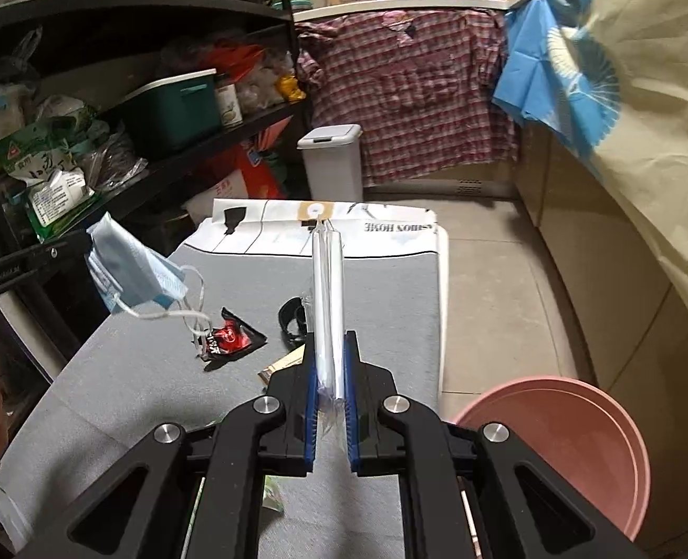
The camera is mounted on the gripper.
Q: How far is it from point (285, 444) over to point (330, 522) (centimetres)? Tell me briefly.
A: 18.1 cm or so.
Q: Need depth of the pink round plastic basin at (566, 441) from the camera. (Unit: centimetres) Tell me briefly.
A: 29.6 cm or so.
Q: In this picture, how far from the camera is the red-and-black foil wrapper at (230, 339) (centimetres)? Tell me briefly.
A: About 33.5 cm.
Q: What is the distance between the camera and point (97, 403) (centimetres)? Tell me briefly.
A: About 27.5 cm.
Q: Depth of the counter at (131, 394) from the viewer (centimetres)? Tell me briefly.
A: About 29.0 cm from the camera.
